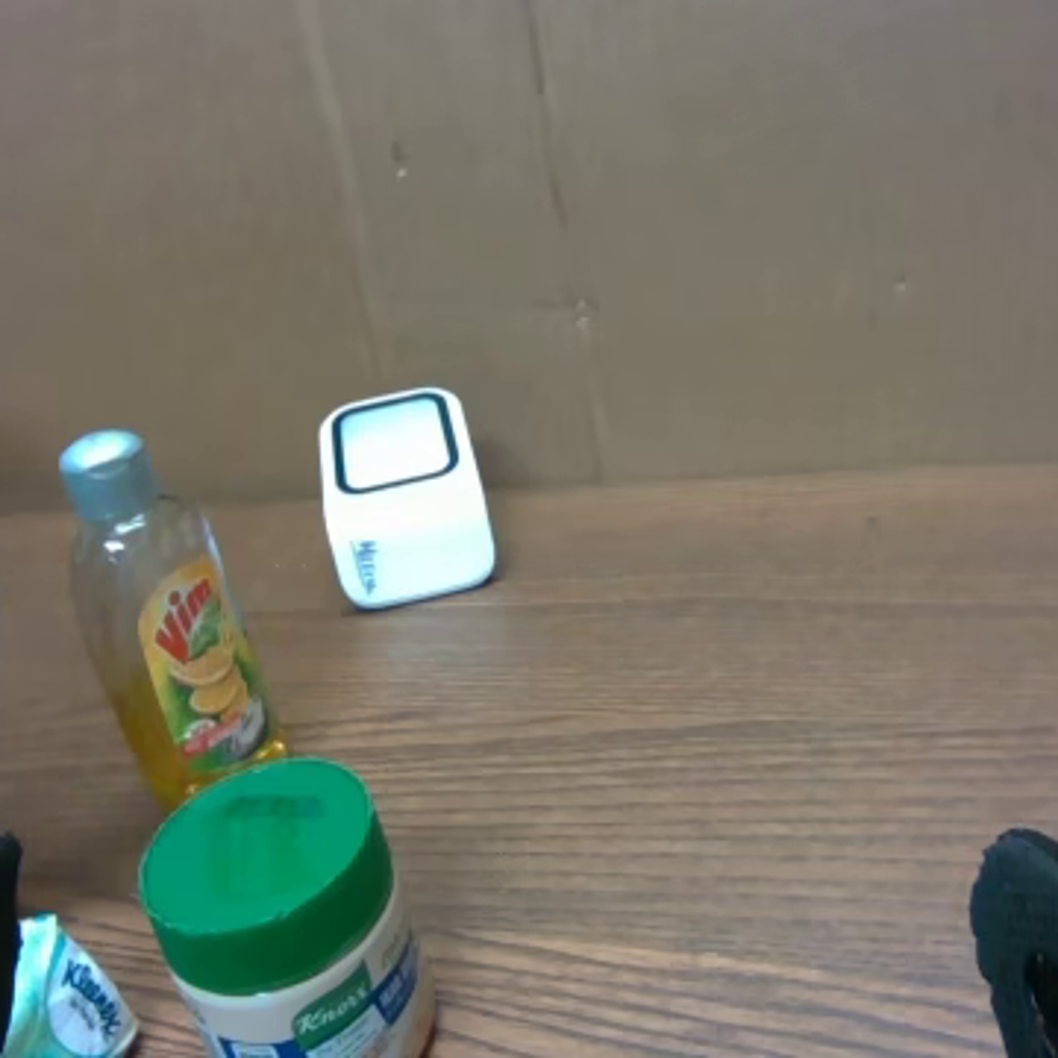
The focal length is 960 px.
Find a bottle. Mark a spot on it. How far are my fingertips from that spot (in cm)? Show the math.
Where the fingertips would meet: pixel (518, 874), depth ≈ 9.5 cm
Bottle: pixel (160, 618), depth ≈ 36.8 cm
Ahead = object depth − fingertip depth = 36.8 − 9.5 = 27.3 cm
Right of the fingertips ≈ -13.9 cm
Down from the fingertips ≈ 0.2 cm
Total distance = √(ahead² + right² + down²) = √(27.3² + (-13.9)² + 0.2²) = 30.6 cm
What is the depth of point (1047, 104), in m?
0.483
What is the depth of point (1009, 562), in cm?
47.3
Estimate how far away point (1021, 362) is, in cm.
54.3
